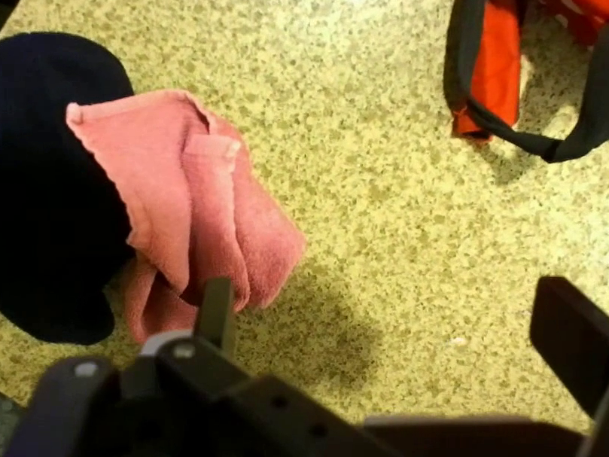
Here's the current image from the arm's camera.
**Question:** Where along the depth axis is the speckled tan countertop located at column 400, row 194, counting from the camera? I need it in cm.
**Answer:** 42.8 centimetres

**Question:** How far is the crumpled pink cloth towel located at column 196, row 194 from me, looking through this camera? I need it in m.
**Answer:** 0.376 metres

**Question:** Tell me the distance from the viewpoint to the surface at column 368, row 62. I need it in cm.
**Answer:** 40.2 centimetres

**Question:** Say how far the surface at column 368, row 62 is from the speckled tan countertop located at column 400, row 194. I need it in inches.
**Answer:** 4.0 inches

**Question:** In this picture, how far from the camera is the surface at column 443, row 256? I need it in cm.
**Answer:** 44.2 centimetres

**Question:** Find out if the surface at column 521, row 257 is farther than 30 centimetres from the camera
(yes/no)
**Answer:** Yes

